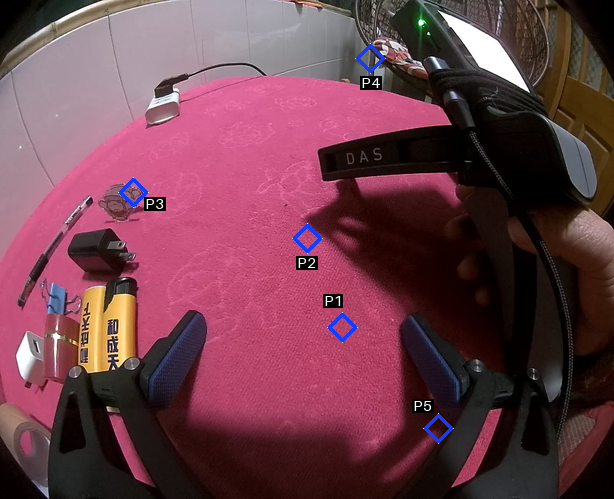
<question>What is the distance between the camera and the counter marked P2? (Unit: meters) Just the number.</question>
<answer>0.144</answer>
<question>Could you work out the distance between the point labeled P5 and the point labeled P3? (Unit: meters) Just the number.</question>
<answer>0.250</answer>
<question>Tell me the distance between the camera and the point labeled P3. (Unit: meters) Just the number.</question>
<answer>0.147</answer>
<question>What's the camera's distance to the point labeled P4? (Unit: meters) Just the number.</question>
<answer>1.233</answer>
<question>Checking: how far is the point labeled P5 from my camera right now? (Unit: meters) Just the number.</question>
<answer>0.077</answer>
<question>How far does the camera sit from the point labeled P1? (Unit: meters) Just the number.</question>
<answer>0.112</answer>
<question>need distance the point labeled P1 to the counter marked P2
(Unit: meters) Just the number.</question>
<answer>0.058</answer>
